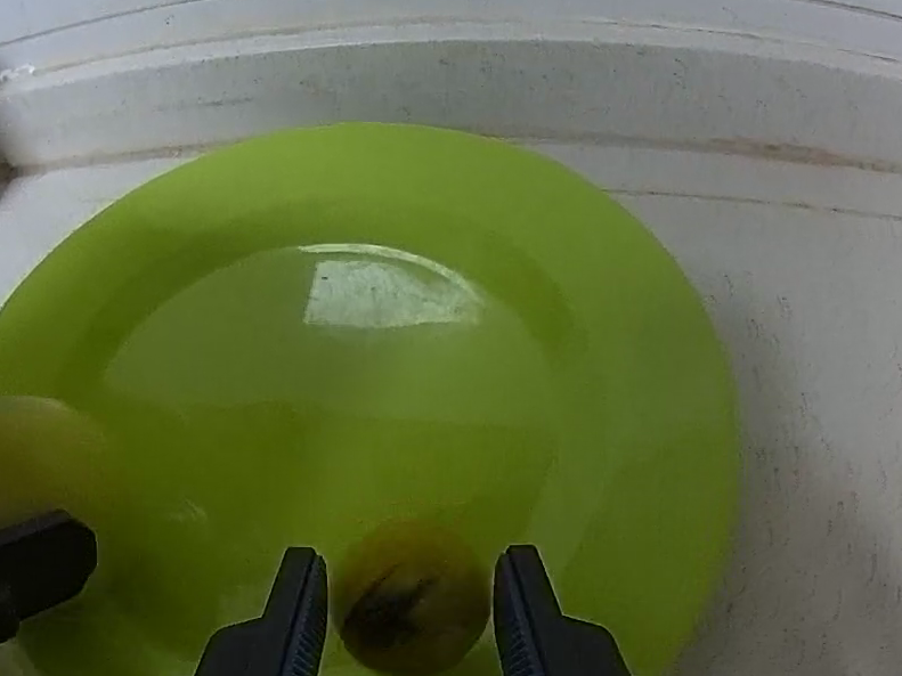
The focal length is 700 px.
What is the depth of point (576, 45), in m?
0.22
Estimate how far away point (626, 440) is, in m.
0.16
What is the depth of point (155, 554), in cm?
16.9
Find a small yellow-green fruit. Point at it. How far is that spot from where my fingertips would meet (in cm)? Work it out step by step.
Where the fingertips would meet: pixel (414, 570), depth ~ 12.9 cm
Small yellow-green fruit: pixel (408, 599), depth ~ 10.5 cm
Forward = object depth - fingertip depth = 10.5 - 12.9 = -2.4 cm
Right of the fingertips ~ -0.1 cm
Down from the fingertips ~ -0.2 cm
Distance = sqrt(forward**2 + right**2 + down**2) = sqrt((-2.4)**2 + (-0.1)**2 + (-0.2)**2) = 2.4 cm
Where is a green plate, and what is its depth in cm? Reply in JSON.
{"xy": [319, 336], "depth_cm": 20.3}
